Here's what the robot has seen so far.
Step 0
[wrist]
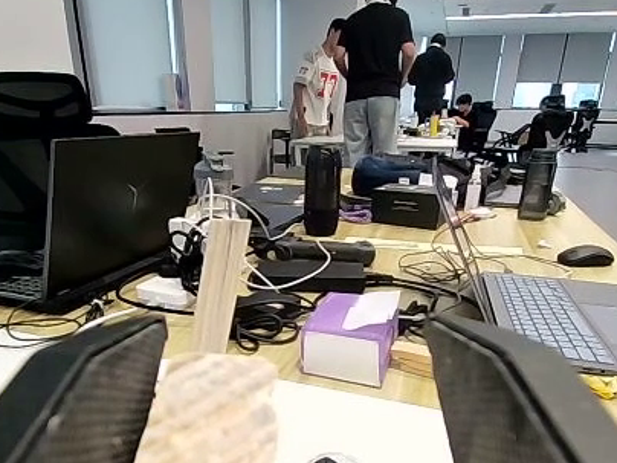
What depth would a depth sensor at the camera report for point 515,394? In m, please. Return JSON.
{"answer_m": 0.065}
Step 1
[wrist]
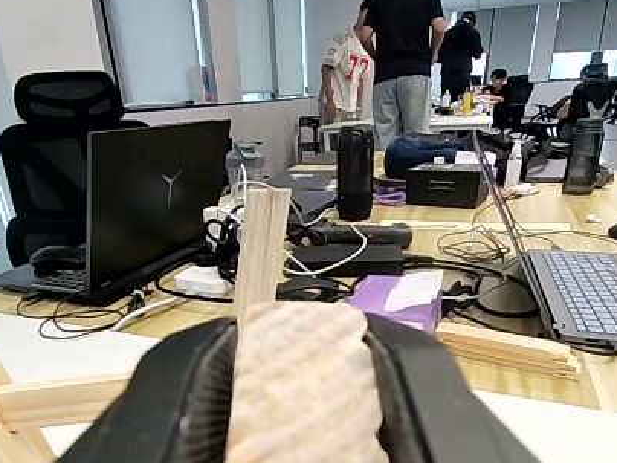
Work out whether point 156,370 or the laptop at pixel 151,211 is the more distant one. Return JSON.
{"answer": "laptop at pixel 151,211"}
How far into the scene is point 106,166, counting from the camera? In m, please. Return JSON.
{"answer_m": 0.637}
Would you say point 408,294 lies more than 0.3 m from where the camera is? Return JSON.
{"answer": true}
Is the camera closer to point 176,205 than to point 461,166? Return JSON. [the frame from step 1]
{"answer": true}
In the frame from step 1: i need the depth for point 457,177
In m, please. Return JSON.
{"answer_m": 1.219}
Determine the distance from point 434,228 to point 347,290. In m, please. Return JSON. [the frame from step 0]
{"answer_m": 0.517}
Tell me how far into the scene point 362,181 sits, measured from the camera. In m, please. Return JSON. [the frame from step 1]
{"answer_m": 1.122}
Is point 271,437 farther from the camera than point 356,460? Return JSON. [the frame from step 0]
{"answer": false}
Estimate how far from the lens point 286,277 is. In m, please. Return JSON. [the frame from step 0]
{"answer_m": 0.776}
